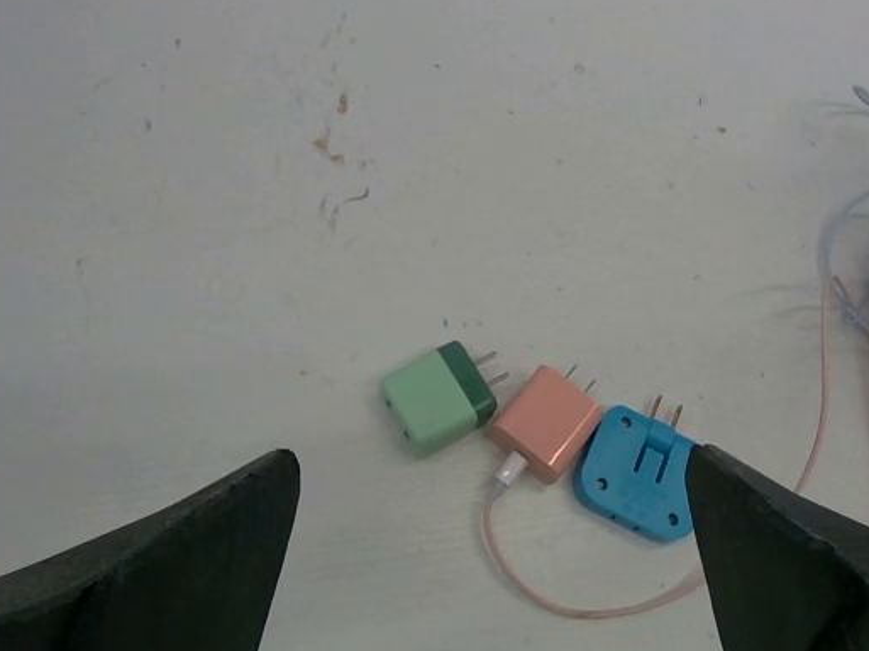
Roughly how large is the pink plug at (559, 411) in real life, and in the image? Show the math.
Physical size ≈ 4.4 cm
Opposite edges: (522, 455), (579, 388)
Size in pixels = √((579 − 522)² + (455 − 388)²) = 88 px
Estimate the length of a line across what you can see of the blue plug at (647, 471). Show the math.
Physical size ≈ 5.8 cm
Opposite edges: (622, 524), (670, 425)
Size in pixels = √((670 − 622)² + (524 − 425)²) = 110 px
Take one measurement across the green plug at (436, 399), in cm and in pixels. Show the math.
Physical size ≈ 4.5 cm
Opposite edges: (397, 421), (480, 375)
Size in pixels = √((480 − 397)² + (421 − 375)²) = 95 px
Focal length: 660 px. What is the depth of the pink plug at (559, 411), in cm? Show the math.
Distance = focal length × physical size ÷ size in pixels = 660 × 4.4 ÷ 88 = 33.0 cm
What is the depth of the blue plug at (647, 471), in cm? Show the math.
Distance = focal length × physical size ÷ size in pixels = 660 × 5.8 ÷ 110 = 34.8 cm
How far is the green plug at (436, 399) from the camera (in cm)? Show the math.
Distance = focal length × physical size ÷ size in pixels = 660 × 4.5 ÷ 95 = 31.3 cm
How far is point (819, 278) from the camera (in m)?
0.426
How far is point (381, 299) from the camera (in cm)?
35.3
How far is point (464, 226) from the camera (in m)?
0.382
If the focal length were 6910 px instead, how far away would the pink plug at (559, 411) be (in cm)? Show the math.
Distance = focal length × physical size ÷ size in pixels = 6910 × 4.4 ÷ 88 = 345.5 cm
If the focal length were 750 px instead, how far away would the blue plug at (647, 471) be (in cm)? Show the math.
Distance = focal length × physical size ÷ size in pixels = 750 × 5.8 ÷ 110 = 39.5 cm
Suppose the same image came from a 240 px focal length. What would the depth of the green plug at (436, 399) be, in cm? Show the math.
Distance = focal length × physical size ÷ size in pixels = 240 × 4.5 ÷ 95 = 11.4 cm
